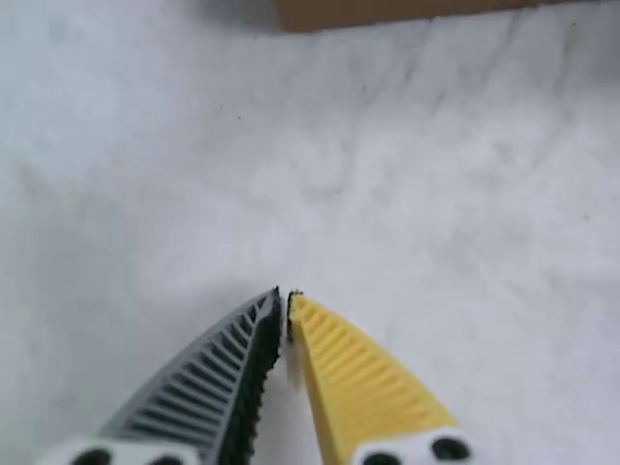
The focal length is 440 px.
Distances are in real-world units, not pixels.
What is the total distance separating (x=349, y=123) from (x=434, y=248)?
0.165 feet

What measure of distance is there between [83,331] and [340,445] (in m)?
0.11

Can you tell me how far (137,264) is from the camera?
0.504 feet

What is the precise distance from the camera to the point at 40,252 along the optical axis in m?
0.16

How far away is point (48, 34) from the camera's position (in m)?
0.18

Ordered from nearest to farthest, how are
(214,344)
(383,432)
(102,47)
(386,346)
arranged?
(383,432) → (214,344) → (386,346) → (102,47)

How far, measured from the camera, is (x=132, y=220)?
0.16m

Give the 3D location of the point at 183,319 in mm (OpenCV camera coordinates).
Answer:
(-43, 28, 147)

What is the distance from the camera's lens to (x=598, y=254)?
5.01 inches

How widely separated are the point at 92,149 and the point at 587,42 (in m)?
0.17

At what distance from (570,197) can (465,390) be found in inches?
2.57

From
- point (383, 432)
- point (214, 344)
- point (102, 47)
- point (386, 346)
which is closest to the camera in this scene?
point (383, 432)

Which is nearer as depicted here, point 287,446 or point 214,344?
point 214,344

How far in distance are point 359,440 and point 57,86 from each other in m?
0.17

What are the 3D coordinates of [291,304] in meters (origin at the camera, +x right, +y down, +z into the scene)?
(-0.006, 0.020, 0.126)

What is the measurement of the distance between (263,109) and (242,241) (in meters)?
0.05

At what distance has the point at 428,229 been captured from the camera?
0.449 ft

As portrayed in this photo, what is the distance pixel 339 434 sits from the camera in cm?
8.3

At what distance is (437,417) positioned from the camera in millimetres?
86

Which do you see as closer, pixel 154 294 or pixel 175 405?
pixel 175 405

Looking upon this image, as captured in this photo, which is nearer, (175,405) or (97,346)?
(175,405)

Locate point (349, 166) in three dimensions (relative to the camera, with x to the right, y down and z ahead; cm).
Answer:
(1.3, -2.3, 14.5)

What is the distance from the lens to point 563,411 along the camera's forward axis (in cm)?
12.4
